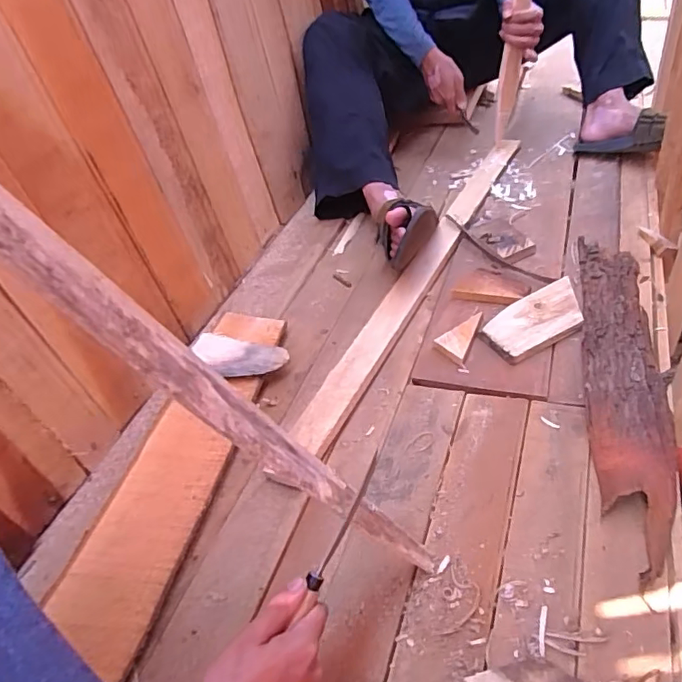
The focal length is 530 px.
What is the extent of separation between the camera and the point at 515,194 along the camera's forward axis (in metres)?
1.060

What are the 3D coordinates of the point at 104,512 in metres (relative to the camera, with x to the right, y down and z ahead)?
(-0.268, 0.204, 0.699)

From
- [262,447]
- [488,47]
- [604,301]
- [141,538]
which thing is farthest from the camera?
[488,47]

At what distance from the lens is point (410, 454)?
680 mm

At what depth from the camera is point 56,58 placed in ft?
2.290

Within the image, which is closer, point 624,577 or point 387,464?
point 624,577

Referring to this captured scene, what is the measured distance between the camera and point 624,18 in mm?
1089

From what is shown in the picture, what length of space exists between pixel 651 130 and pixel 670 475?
2.643 ft

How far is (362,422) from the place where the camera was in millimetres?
730

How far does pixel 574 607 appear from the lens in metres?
0.499

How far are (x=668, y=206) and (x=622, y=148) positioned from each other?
27.8 cm

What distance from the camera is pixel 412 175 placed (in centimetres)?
120.1

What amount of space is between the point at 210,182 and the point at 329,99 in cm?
35.7

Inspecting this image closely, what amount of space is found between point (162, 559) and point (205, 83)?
694mm

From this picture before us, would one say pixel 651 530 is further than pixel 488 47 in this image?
No

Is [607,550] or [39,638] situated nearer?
[39,638]

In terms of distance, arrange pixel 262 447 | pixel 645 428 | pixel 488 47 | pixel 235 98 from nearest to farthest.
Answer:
pixel 262 447
pixel 645 428
pixel 235 98
pixel 488 47

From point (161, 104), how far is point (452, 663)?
2.613 ft

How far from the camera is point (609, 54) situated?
3.429ft

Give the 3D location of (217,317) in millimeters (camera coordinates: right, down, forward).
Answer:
(-185, -37, 917)

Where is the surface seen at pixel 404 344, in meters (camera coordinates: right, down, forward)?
(0.105, 0.005, 0.817)

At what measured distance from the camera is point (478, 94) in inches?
56.01

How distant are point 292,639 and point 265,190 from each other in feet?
2.771
